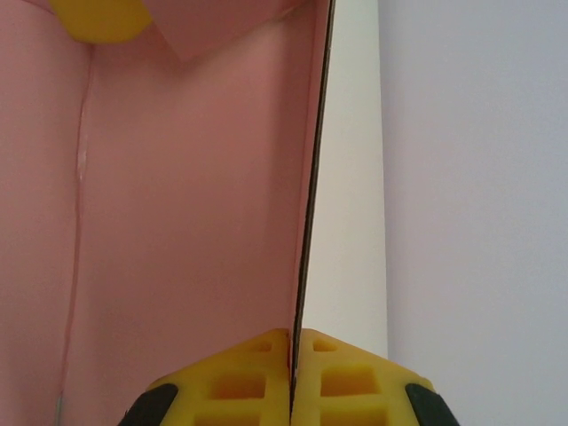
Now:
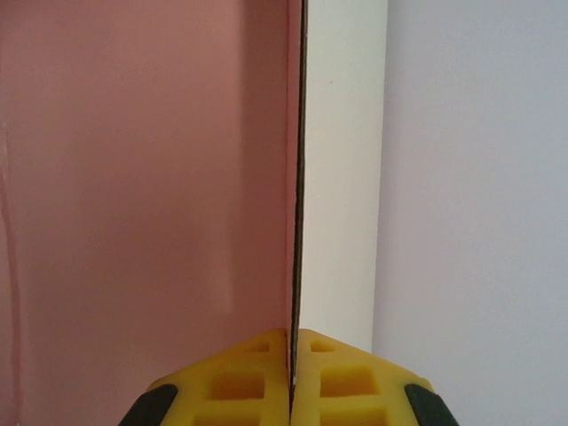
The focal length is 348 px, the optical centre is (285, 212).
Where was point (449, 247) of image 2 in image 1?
[471, 302]
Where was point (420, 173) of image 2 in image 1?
[430, 220]
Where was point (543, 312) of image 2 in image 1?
out of view
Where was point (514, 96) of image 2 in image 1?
[529, 132]
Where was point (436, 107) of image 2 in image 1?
[441, 148]
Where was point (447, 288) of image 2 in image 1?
[473, 350]
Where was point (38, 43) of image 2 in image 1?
out of view
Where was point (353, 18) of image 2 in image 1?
[338, 62]
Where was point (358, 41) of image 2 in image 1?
[347, 85]
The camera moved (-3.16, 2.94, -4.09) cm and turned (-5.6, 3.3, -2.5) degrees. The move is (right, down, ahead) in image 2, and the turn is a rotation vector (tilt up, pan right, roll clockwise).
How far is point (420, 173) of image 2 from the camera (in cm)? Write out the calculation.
In image 1: (430, 220)
Lens distortion: small
With the camera's turn undone = (430, 220) rotated by (5.6, -3.3, 2.5) degrees = (407, 192)
Parallax in y = 192 − 173 = 19 px
Pixels from centre = 192 − 212 = -20 px
Depth = (focal length × move down − pixels from centre × move ahead) / parallax = (348 × 2.94 − (-20) × (-4.09)) / 19 = (1023.12 − 81.8) / 19 = 941.32 / 19 = 49.5 cm
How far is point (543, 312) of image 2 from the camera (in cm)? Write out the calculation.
In image 1: out of view, so can't triangulate
Estimated depth ≈ 44.7 cm
